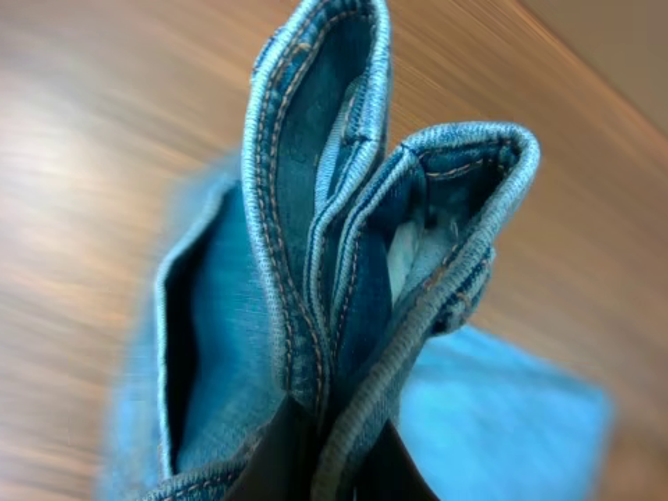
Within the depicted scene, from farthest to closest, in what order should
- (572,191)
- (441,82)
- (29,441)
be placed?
(572,191), (441,82), (29,441)

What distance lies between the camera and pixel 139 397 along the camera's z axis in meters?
0.284

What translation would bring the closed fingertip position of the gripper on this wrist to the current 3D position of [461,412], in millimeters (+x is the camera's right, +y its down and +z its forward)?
(102, 96, 264)

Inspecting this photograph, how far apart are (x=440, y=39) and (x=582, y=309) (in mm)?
263

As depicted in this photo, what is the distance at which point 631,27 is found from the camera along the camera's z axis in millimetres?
343

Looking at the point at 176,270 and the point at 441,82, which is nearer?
the point at 176,270

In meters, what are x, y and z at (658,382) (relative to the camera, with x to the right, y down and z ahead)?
(0.317, 0.128, 0.434)

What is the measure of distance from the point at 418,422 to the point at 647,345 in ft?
0.832

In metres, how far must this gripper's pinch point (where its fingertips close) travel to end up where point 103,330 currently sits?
0.233

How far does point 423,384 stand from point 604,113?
0.293 m

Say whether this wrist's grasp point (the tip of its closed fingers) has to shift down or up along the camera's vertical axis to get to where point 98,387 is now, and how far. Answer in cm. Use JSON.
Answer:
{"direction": "down", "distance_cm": 5.1}

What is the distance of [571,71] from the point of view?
0.391 meters

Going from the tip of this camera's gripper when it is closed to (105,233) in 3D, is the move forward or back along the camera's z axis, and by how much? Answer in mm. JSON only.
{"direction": "forward", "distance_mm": 183}

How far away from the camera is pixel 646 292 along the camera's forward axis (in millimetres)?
426

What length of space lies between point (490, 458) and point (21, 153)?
0.401 m

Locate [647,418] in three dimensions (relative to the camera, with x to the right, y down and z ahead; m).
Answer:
(0.304, 0.162, 0.431)

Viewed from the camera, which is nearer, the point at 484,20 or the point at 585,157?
the point at 484,20

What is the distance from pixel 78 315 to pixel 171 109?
0.141 metres

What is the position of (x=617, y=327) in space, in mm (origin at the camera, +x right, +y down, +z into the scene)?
(263, 72, 415)

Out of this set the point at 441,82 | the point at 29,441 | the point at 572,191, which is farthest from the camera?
the point at 572,191

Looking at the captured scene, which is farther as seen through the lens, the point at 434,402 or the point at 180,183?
the point at 434,402

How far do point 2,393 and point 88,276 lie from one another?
3.23 inches

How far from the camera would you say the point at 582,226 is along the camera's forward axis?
399 mm

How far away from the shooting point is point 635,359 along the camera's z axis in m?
0.424

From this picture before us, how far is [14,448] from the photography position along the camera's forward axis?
0.265 m

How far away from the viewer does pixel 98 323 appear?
278mm

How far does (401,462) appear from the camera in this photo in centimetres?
6.3
